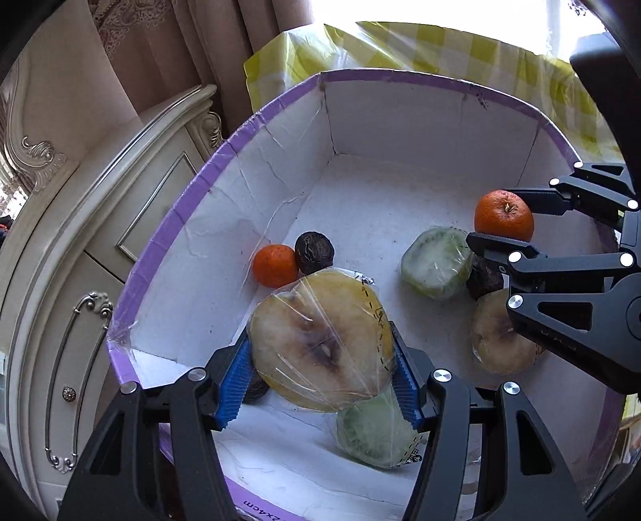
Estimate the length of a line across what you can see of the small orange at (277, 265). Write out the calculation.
Actual size: about 3.6 cm
Opposite edges: (252, 271), (295, 261)
Apparent size = sqrt((295 - 252)^2 + (271 - 261)^2) = 44 px
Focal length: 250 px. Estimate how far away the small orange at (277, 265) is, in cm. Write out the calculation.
Distance = focal length * actual size / apparent size = 250 * 3.6 / 44 = 20.5 cm
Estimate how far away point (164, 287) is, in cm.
12.5
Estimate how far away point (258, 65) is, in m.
0.194
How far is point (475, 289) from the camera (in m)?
0.166
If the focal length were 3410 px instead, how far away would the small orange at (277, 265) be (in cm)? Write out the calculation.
Distance = focal length * actual size / apparent size = 3410 * 3.6 / 44 = 279.0 cm
